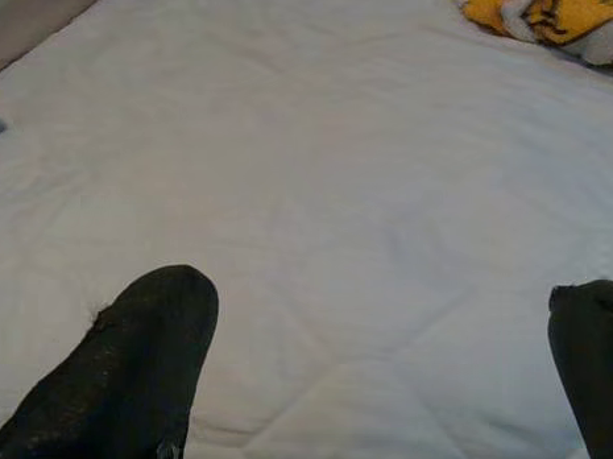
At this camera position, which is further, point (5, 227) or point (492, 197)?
point (5, 227)

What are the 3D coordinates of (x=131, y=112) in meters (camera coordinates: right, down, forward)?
(-0.223, -0.147, 0.710)

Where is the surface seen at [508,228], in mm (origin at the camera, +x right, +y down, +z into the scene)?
(155, 0, 404)

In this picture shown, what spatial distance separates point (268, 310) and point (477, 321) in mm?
149

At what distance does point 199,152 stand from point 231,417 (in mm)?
318

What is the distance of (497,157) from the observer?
480 millimetres

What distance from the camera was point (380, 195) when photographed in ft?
1.54

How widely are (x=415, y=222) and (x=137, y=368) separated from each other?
1.253ft

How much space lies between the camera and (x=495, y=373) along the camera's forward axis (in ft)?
1.08

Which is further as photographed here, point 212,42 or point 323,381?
point 212,42

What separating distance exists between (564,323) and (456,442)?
0.855 feet

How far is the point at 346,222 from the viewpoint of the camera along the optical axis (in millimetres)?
452

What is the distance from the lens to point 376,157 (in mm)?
518

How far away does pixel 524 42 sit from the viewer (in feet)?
2.15

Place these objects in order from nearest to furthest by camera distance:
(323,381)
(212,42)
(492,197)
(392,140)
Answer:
(323,381) → (492,197) → (392,140) → (212,42)

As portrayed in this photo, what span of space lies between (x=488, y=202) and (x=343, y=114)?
0.739 ft

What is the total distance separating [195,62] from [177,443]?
795 mm

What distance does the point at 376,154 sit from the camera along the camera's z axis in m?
0.52

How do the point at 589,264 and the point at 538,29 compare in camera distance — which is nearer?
the point at 589,264

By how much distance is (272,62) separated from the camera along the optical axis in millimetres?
762

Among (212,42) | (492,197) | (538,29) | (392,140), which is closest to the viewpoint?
(492,197)

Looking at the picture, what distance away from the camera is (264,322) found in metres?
0.39

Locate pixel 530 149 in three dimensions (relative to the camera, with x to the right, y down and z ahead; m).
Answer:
(0.203, -0.072, 0.480)
